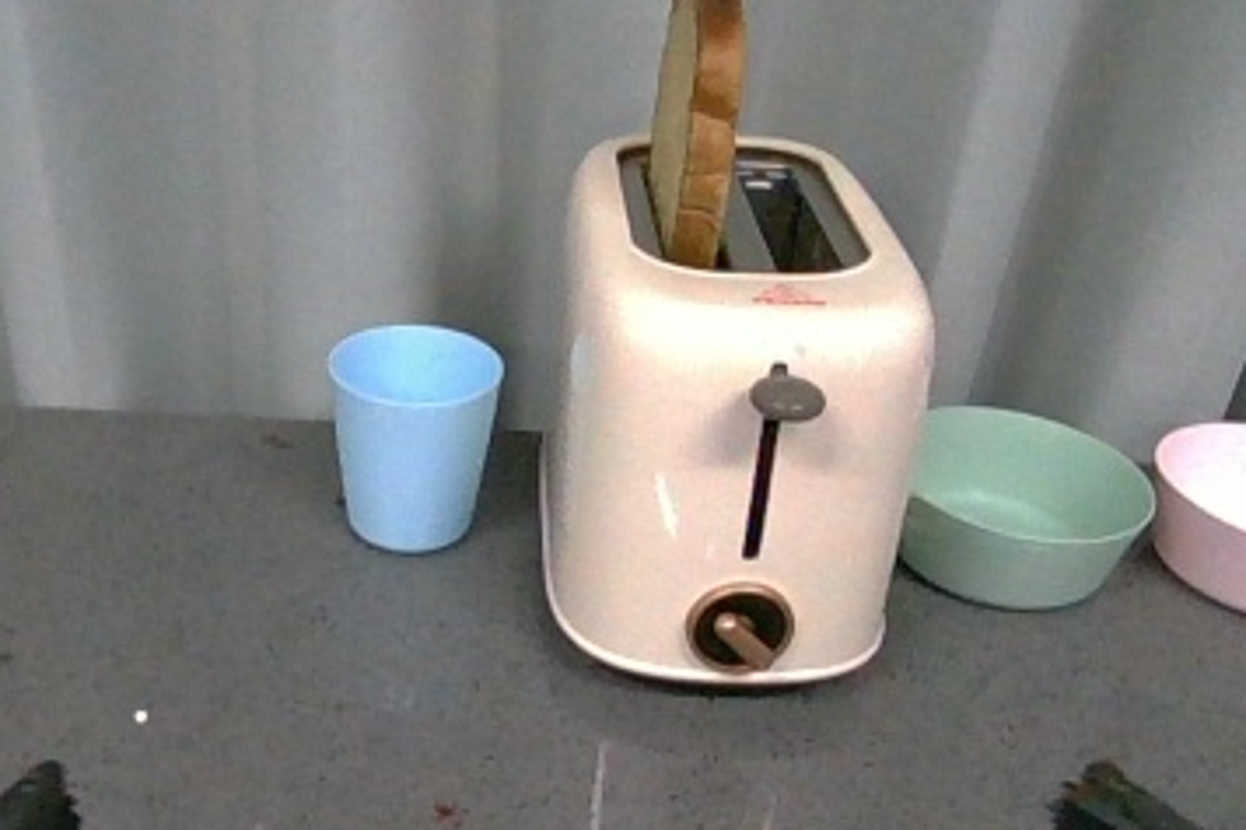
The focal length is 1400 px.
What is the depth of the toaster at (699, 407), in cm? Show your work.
Physical size: about 12.9 cm
Edge pixels: (563, 393), (918, 431)
Apparent size = sqrt((918 - 563)^2 + (431 - 393)^2) = 357 px
Depth = focal length * physical size / apparent size = 1400 * 12.9 / 357 = 50.6 cm
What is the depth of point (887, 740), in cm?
54.3
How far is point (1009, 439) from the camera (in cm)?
70.5
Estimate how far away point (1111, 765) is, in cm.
53.5
